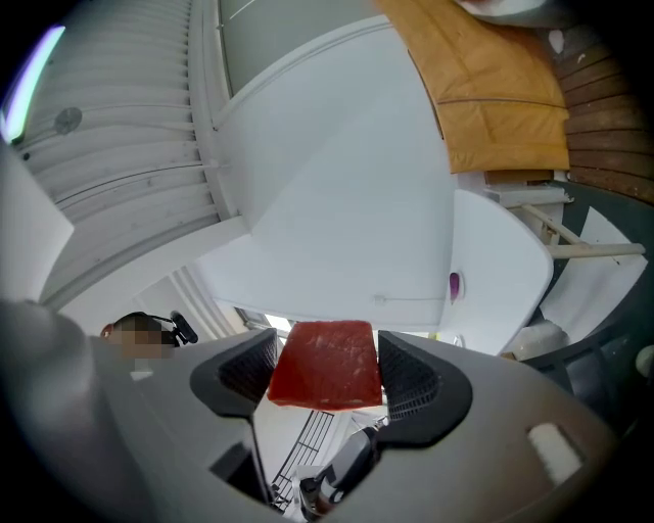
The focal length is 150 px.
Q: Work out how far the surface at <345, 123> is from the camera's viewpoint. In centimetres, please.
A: Close to 74.9 centimetres.
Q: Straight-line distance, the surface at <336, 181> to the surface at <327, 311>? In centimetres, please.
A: Approximately 120.1 centimetres.
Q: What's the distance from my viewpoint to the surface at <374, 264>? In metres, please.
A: Close to 1.092 metres.
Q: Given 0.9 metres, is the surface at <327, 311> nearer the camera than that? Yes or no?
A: No.
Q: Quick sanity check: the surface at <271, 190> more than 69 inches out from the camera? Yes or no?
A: No.
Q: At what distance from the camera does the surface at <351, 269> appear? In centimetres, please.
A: It's 119.2 centimetres away.
